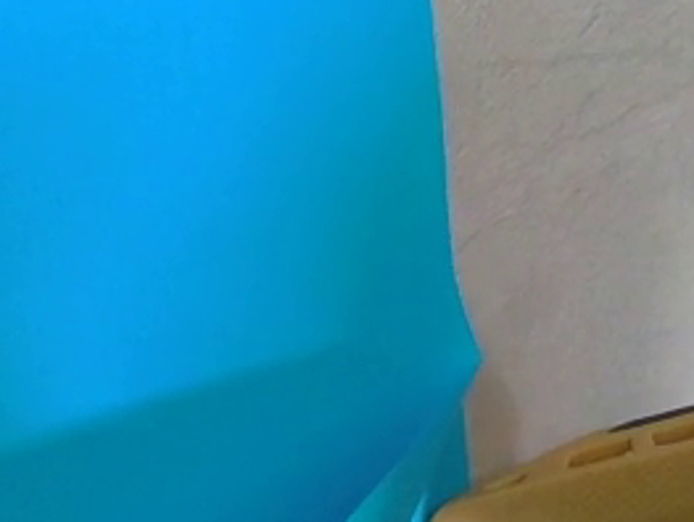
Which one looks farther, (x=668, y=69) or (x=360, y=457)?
(x=668, y=69)

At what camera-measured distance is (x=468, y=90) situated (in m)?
0.15

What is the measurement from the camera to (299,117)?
0.13m

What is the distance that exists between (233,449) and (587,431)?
8.3 cm

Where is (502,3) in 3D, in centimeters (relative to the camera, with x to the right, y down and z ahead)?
(2.2, -3.7, 15.7)

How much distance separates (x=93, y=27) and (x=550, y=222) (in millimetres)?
89

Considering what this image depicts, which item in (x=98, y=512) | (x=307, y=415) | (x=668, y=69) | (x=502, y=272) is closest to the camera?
(x=98, y=512)

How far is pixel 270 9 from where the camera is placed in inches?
4.92

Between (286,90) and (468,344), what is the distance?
2.06 inches

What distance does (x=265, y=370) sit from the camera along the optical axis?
0.13m

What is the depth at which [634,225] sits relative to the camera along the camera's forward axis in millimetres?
191

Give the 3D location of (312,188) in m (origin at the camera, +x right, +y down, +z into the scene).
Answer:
(-0.005, -0.009, 0.133)

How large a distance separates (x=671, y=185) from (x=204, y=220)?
110mm

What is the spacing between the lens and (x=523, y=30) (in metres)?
0.16

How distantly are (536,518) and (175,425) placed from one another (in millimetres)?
62

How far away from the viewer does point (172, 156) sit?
0.12m

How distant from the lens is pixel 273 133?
12.7cm

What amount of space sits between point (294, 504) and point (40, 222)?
0.05 metres

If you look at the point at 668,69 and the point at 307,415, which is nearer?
the point at 307,415

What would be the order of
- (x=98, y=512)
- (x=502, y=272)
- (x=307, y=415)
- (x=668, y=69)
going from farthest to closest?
(x=668, y=69) > (x=502, y=272) > (x=307, y=415) > (x=98, y=512)

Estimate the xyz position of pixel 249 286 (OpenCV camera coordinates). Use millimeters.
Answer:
(-12, 3, 126)

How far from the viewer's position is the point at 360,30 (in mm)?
136

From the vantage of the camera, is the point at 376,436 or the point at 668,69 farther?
the point at 668,69
